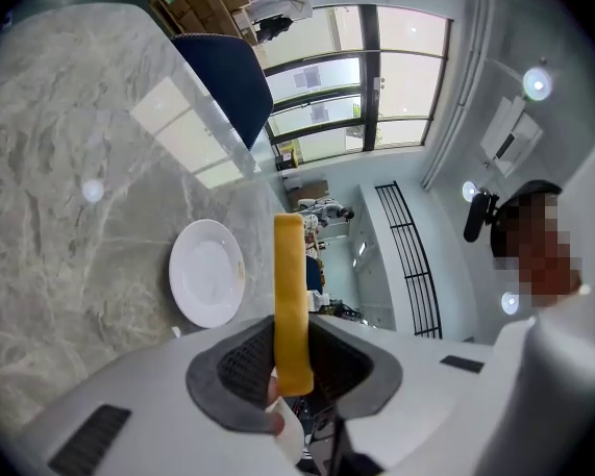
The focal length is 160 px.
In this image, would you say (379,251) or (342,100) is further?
(379,251)

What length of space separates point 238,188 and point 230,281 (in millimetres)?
209

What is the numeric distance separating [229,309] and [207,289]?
0.056m

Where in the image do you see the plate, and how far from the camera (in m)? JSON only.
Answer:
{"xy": [206, 274], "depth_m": 0.191}

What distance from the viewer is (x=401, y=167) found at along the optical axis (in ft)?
13.877

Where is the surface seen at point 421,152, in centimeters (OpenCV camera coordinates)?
(371.1, -252.4, 369.0)

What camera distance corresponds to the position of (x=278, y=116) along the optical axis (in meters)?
3.038

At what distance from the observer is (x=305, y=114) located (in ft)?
10.059

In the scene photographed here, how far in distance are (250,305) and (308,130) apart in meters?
4.221

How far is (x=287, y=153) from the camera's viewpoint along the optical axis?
3.884m

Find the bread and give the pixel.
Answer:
[288, 284]

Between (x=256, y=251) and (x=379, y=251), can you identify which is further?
(x=379, y=251)

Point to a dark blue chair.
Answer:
[230,76]

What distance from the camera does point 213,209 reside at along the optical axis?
0.790ft

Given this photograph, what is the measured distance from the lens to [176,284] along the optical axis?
14.3cm

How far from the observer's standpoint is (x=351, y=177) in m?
4.604

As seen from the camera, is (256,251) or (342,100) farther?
(342,100)

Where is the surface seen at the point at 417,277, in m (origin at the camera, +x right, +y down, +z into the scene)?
(3.261, 1.068, 3.668)

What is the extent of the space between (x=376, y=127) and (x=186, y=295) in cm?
485.3

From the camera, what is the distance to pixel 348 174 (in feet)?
14.718
